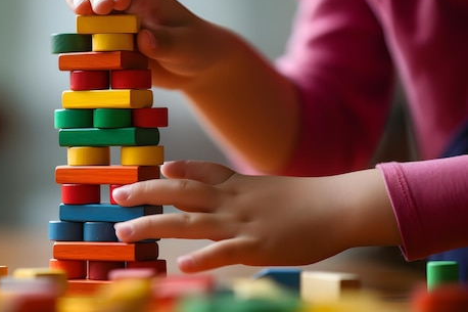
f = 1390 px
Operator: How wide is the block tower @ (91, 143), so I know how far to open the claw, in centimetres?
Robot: 5.4 centimetres
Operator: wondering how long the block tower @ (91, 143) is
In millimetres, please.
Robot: 147 millimetres
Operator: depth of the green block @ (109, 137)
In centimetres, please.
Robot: 73.6 centimetres
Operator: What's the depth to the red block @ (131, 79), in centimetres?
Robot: 74.0 centimetres
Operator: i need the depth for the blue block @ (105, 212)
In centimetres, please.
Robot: 72.9 centimetres
